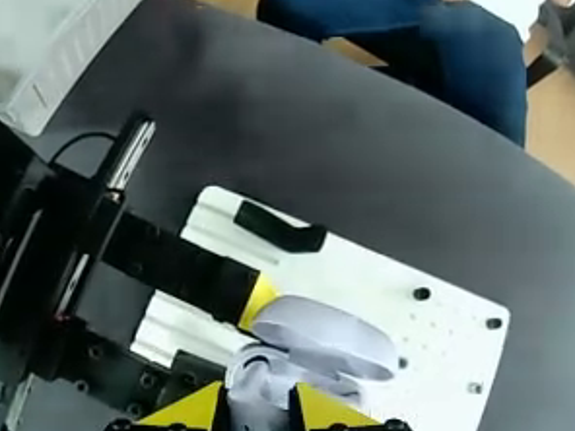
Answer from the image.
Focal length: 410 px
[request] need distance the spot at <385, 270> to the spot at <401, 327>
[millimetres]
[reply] ~49 millimetres
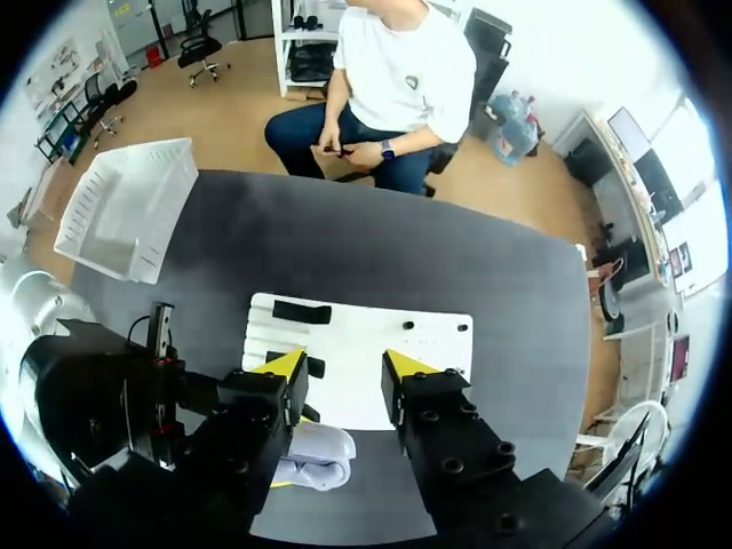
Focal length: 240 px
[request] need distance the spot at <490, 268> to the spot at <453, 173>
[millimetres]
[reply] ~1281 millimetres
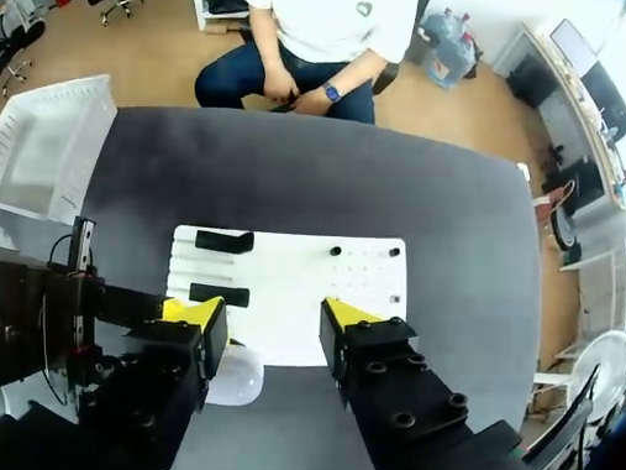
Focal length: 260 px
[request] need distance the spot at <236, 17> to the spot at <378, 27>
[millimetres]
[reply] ~1510 millimetres
